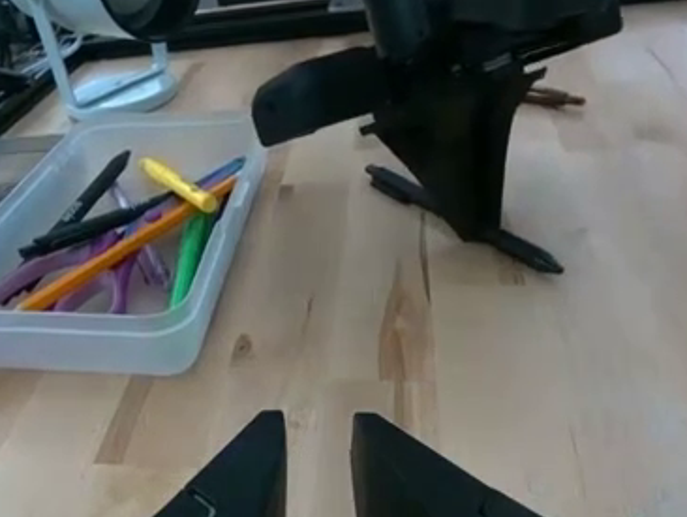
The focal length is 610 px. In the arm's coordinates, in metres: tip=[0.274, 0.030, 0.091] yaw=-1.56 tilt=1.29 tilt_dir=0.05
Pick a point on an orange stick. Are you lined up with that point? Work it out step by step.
Orange stick: pixel (154, 230)
Going straight down, the gripper lands: below the image
Offset right in the image ≈ -0.076 m
Offset up in the image ≈ 0.210 m
Image right, in the arm's axes = (cos(yaw), sin(yaw)) = (cos(-1.56), sin(-1.56)) = (0.011, -1.000)
Image up, in the arm's axes = (-sin(yaw), cos(yaw)) = (1.000, 0.011)
Move = offset right × image right + offset up × image up = -0.076 × (0.011, -1.000) + 0.210 × (1.000, 0.011) = (0.209, 0.078) m
Target = tip + move = (0.274, 0.030) + (0.209, 0.078) = (0.483, 0.108) m
Distance to move = √(0.209² + 0.078²) = 0.223 m
Lined up (within 0.02 m)? 0.223 ≥ 0.02, so no
